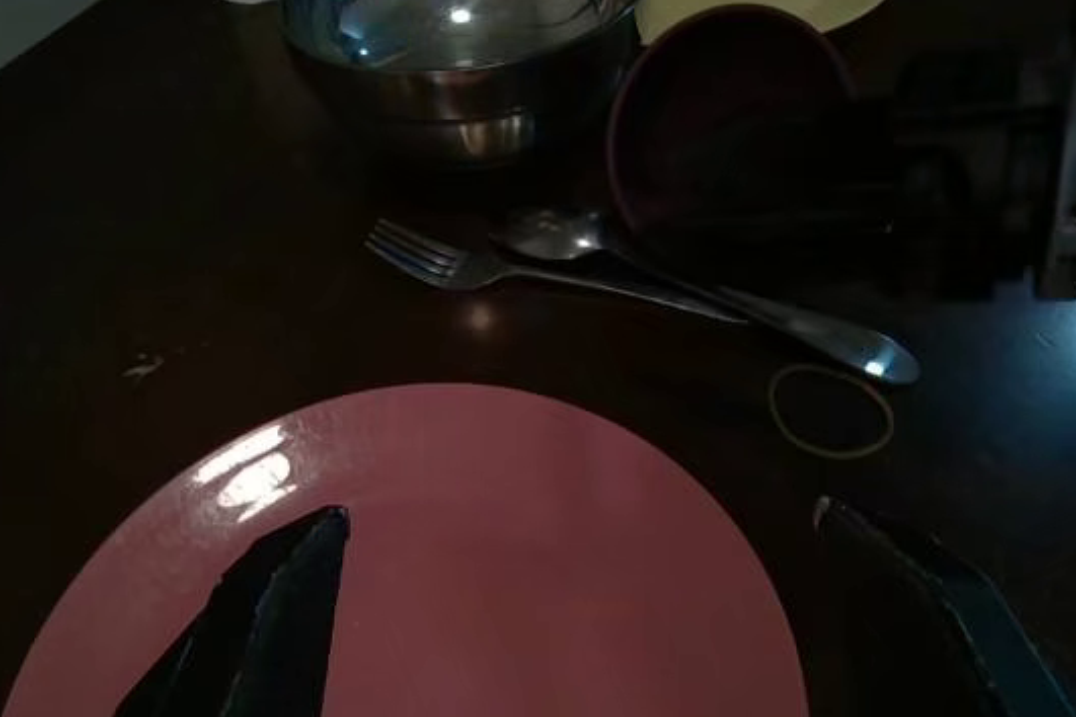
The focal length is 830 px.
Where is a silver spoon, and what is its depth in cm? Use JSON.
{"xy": [556, 235], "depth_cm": 34.7}
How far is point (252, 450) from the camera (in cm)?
26.8
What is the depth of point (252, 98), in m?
0.459
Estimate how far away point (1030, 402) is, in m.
0.274
